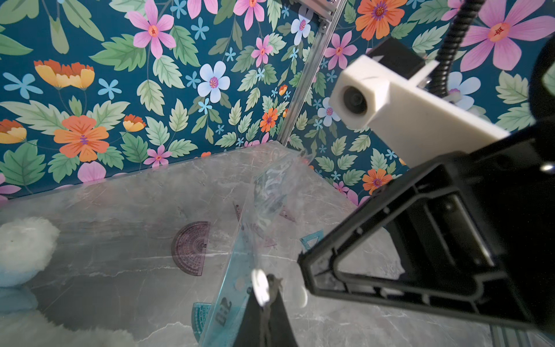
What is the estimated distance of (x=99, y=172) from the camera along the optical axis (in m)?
0.39

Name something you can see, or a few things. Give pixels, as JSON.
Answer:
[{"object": "blue see-through ruler", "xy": [231, 289]}]

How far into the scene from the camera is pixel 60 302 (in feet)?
0.77

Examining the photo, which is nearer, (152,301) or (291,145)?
(152,301)

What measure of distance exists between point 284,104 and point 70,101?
552 millimetres

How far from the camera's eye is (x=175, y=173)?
0.45m

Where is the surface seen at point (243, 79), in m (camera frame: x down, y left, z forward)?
(-0.233, 0.066, 0.509)

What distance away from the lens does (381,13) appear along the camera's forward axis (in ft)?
1.70

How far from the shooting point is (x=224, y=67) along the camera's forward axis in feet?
1.48

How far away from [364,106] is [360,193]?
2.065ft

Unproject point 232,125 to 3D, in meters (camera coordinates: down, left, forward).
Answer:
(-0.136, 0.107, 0.571)

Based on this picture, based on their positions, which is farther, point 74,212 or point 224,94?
point 224,94

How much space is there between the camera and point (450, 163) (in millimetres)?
83

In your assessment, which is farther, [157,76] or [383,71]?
[157,76]

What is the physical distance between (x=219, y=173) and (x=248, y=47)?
29.8cm

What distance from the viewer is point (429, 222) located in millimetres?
84

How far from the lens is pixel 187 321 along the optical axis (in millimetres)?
263

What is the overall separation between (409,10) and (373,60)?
1.853ft
